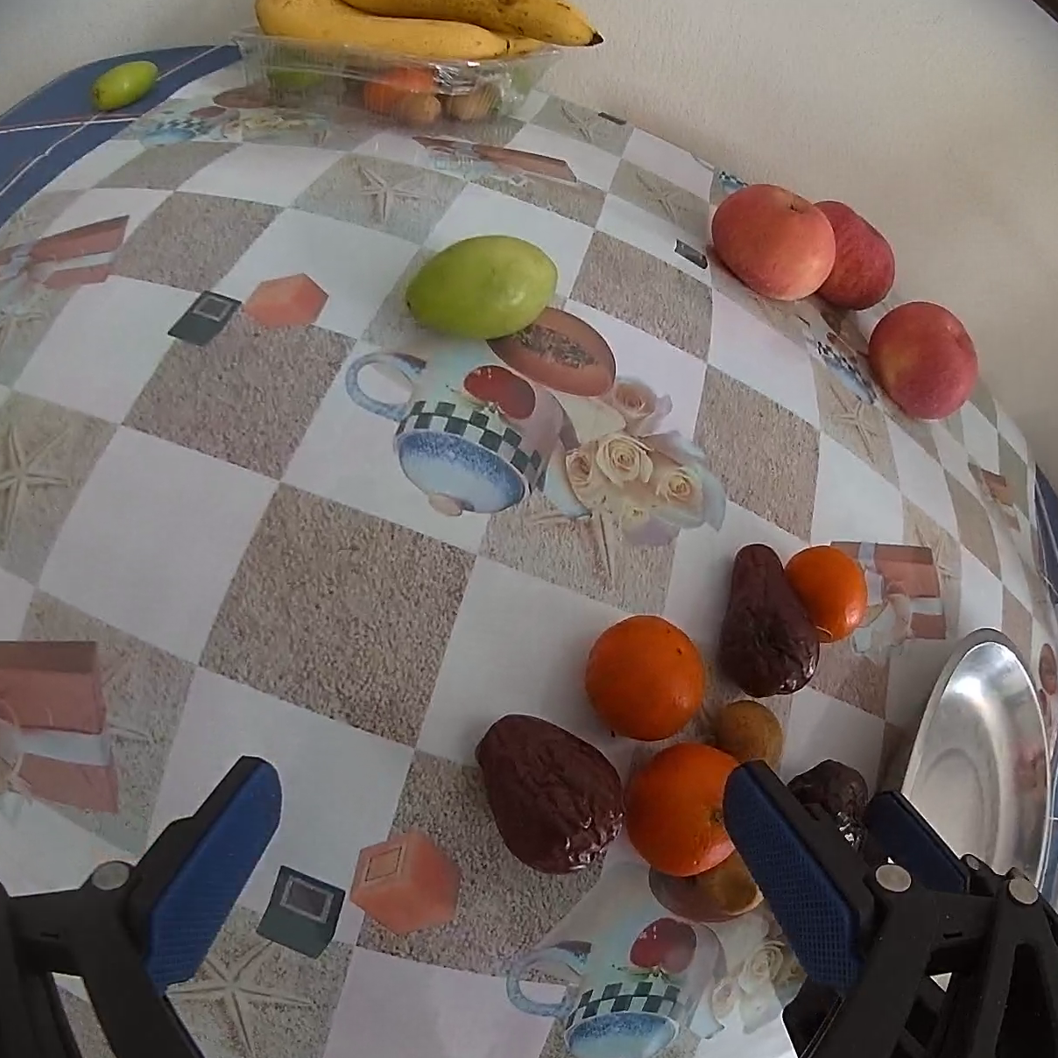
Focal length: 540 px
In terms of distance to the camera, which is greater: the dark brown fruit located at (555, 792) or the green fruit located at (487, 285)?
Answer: The green fruit
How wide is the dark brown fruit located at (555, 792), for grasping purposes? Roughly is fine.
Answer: 3 cm
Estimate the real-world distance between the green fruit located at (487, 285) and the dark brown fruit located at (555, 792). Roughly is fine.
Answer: 16 cm
